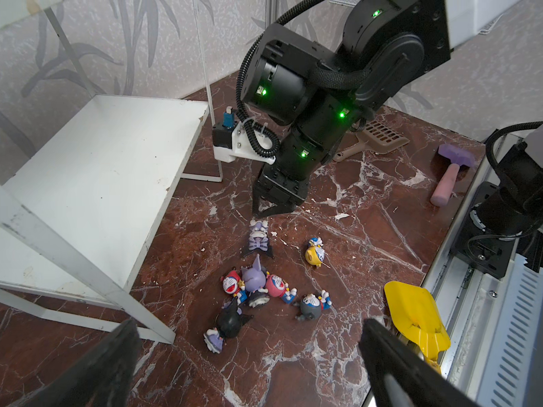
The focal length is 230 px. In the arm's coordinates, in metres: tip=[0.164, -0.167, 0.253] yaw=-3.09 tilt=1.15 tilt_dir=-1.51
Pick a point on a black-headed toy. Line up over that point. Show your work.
Black-headed toy: at (229, 322)
Where the gripper would land: (249, 380)
Offset right in the picture ~ -0.026 m
Offset up in the picture ~ 0.055 m
Picture right, in the arm's axes = (cos(yaw), sin(yaw)) = (cos(-3.09), sin(-3.09)) = (-0.999, -0.052)
Picture up, in the arm's axes = (-sin(yaw), cos(yaw)) = (0.052, -0.999)
Move = offset right * picture right + offset up * picture up = -0.026 * (-0.999, -0.052) + 0.055 * (0.052, -0.999) = (0.029, -0.054) m
Target = tip + move = (0.164, -0.167) + (0.029, -0.054) = (0.193, -0.221) m
Distance to move = sqrt(0.029**2 + (-0.054)**2) = 0.061 m
Already lined up (within 0.02 m)? 0.061 >= 0.02, so no
